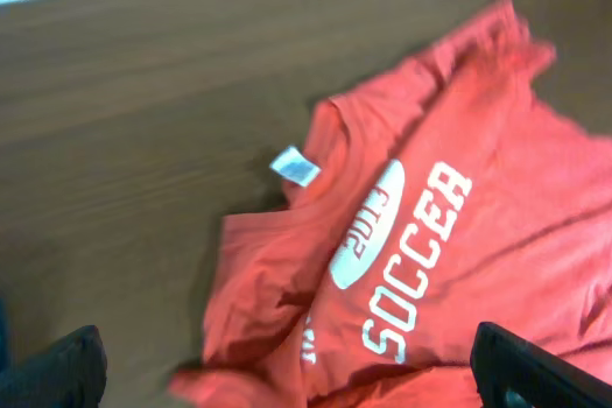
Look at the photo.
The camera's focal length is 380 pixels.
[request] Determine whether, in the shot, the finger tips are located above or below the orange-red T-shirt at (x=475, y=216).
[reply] Below
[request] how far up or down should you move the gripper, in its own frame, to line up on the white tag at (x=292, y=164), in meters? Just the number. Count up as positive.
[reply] -0.052
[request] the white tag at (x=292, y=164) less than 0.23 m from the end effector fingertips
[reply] No
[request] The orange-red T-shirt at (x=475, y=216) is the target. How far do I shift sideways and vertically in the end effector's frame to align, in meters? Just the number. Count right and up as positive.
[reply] [0.204, -0.118]
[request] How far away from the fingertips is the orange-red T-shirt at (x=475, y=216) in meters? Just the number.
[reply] 0.384
